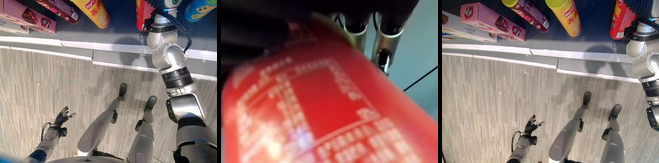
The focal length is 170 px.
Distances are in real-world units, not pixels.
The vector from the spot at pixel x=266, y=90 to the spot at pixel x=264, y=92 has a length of 0.1 centimetres.
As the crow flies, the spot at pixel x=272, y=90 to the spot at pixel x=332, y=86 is 2.1 centimetres.
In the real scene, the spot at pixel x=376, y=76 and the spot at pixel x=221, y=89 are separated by 6.4 centimetres, point to point.
